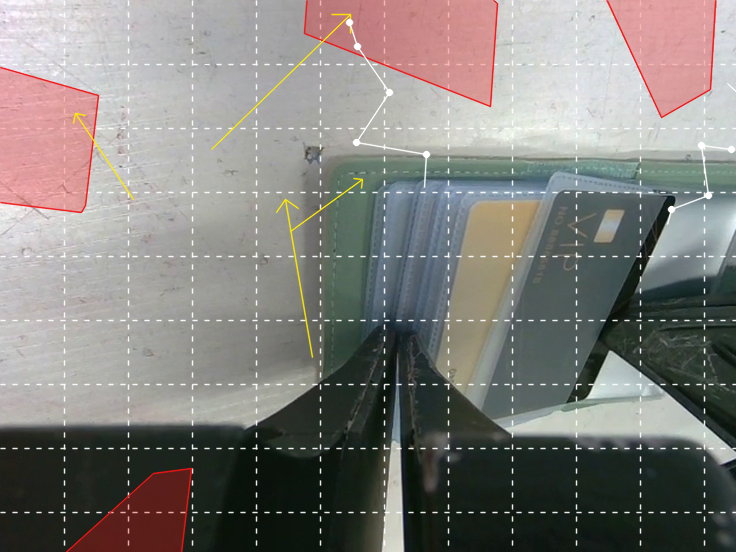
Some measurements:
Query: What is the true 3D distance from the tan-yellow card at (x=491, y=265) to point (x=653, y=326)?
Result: The estimated distance from point (x=653, y=326) to the tan-yellow card at (x=491, y=265) is 7.1 cm.
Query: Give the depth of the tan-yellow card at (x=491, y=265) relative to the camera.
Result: The tan-yellow card at (x=491, y=265) sits 14.1 cm from the camera.
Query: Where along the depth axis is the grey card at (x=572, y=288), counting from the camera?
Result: Judging by eye, the grey card at (x=572, y=288) is 15.7 cm from the camera.
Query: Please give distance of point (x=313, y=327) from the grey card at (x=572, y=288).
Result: The vector from point (x=313, y=327) to the grey card at (x=572, y=288) has a length of 8.4 cm.
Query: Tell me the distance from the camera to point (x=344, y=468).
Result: The image puts point (x=344, y=468) at a depth of 6.4 cm.
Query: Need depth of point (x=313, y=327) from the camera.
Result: From the viewpoint of this photo, point (x=313, y=327) is 15.1 cm away.
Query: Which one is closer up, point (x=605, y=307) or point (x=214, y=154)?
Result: The nearer to the camera, of point (x=605, y=307) and point (x=214, y=154), is point (x=214, y=154).
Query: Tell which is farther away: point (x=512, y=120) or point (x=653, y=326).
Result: Between point (x=653, y=326) and point (x=512, y=120), the one that lies farther from the camera is point (x=653, y=326).
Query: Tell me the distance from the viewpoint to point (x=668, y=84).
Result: Looking through the camera, point (x=668, y=84) is about 14.9 cm away.
